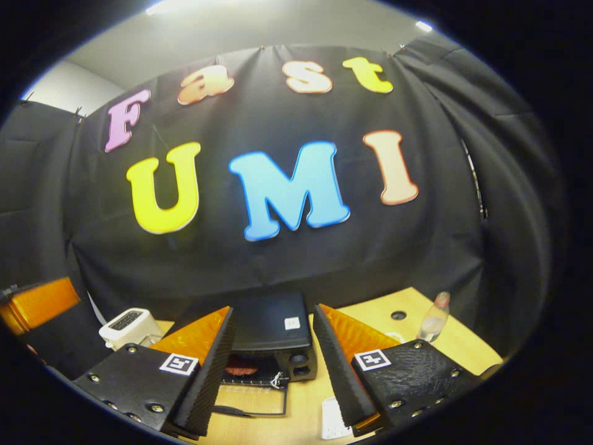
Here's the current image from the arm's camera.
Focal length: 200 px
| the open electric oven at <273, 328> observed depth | 36.4 cm |
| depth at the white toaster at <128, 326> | 35.3 cm |
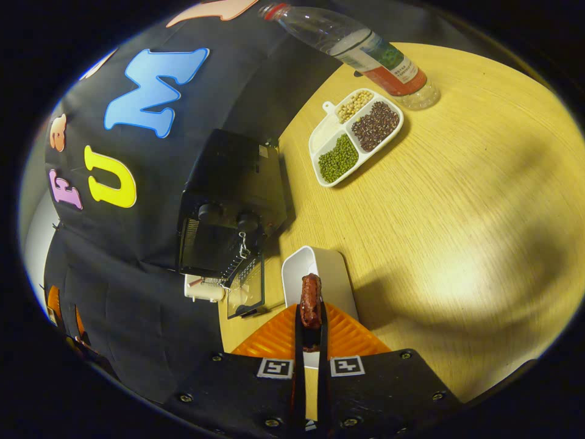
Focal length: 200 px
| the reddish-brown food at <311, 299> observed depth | 10.8 cm |
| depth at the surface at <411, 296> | 13.7 cm |
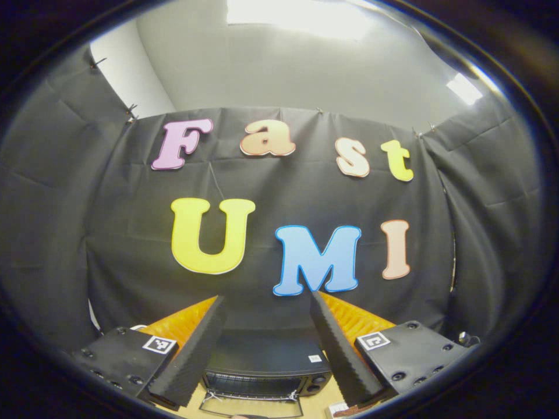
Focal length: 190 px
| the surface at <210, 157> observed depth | 77.4 cm |
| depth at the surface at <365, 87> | 153.6 cm |
